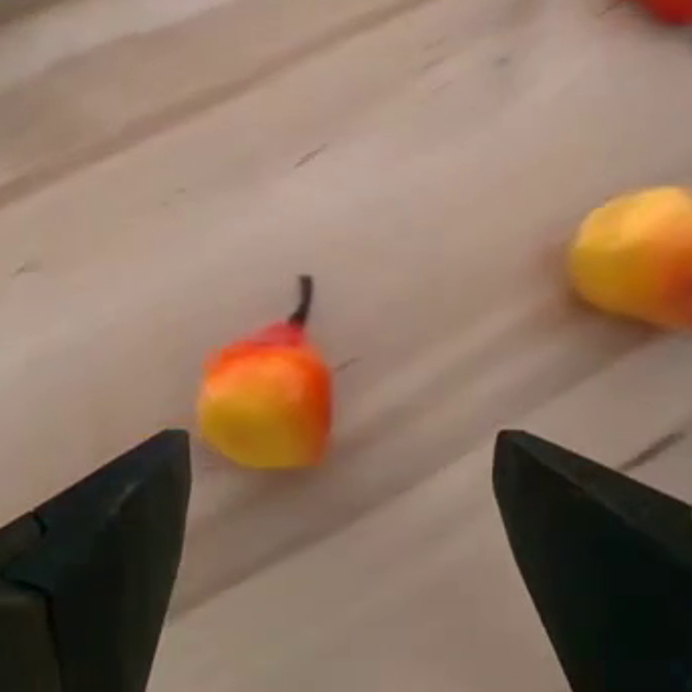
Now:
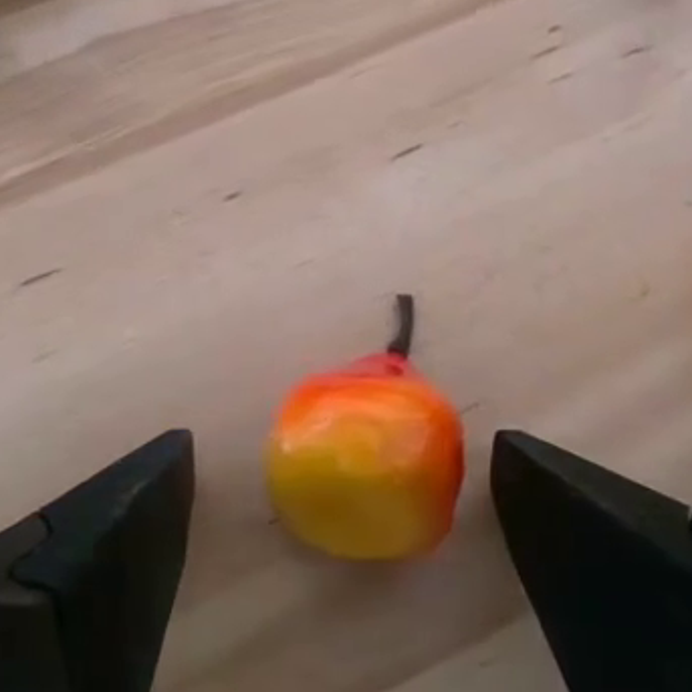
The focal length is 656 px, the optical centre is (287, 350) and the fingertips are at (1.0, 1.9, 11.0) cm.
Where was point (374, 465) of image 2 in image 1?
[272, 406]
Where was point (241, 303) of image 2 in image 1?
[185, 283]
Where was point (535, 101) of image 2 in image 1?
[418, 109]
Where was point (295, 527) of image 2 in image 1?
[223, 448]
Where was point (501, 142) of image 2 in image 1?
[388, 145]
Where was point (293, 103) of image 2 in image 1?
[223, 115]
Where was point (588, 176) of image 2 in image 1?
[453, 173]
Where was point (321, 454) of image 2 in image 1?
[236, 401]
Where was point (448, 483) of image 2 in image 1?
[321, 417]
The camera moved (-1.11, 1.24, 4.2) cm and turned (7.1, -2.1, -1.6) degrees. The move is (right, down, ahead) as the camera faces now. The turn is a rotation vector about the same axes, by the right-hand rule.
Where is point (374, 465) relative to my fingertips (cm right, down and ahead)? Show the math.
Same point in image 1: (272, 406)
Lens distortion: small
Without the rotation = (272, 406) rotated by (-7.1, 2.1, 1.6) degrees = (293, 489)
Parallax in x = 293 - 374 = -81 px
Pixels from centre = 293 - 287 = 6 px
Depth = (focal length * move right - pixels from centre * move ahead) / parallax = (656 * (-1.11) - 6 * 4.2) / (-81) = (-728.16 - 25.2) / (-81) = -753.36 / (-81) = 9.3 cm
Right of the camera = (x - centre x) * depth / focal length = (374 - 287) * 9.3 / 656 = 1.2 cm
Down from the camera = (y - centre y) * depth / focal length = (465 - 350) * 9.3 / 656 = 1.6 cm
From the fingertips = (right, down, depth) - fingertips = (1.2, 1.6, 9.3) - (1.0, 1.9, 11.0) = (0.2, -0.3, -1.7) cm
Between the fingers? yes
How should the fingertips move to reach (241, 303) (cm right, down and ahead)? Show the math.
Same point in image 1: (185, 283)
Lens distortion: small
Without the rotation = (185, 283) rotated by (-7.1, 2.1, 1.6) degrees = (211, 362)
Parallax in y = 362 - 303 = 59 px
Pixels from centre = 362 - 350 = 12 px
Depth = (focal length * move down - pixels from centre * move ahead) / parallax = (656 * 1.24 - 12 * 4.2) / 59 = (813.44 - 50.4) / 59 = 763.04 / 59 = 12.9 cm
Right of the camera = (x - centre x) * depth / focal length = (241 - 287) * 12.9 / 656 = -0.9 cm
Down from the camera = (y - centre y) * depth / focal length = (303 - 350) * 12.9 / 656 = -0.9 cm
From the fingertips = (right, down, depth) - fingertips = (-0.9, -0.9, 12.9) - (1.0, 1.9, 11.0) = (-1.9, -2.8, 1.9) cm
Between the fingers? no
